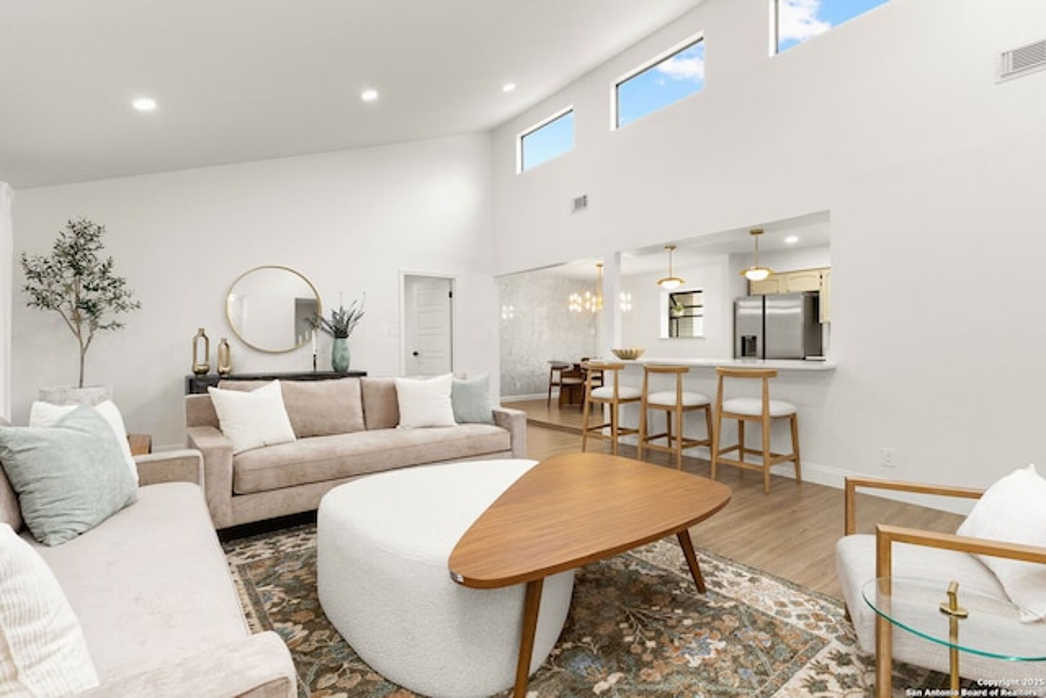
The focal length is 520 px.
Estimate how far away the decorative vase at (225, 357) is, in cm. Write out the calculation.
Edge pixels: (224, 337), (224, 376)
True size ≈ 39.0 cm
Size in pixels = 376 - 337 = 39 px
Depth = focal length * true size / size in pixels = 520 * 39.0 / 39 = 520.0 cm
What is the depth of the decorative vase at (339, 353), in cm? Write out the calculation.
Edge pixels: (340, 337), (340, 373)
True size ≈ 38.9 cm
Size in pixels = 373 - 337 = 36 px
Depth = focal length * true size / size in pixels = 520 * 38.9 / 36 = 561.9 cm
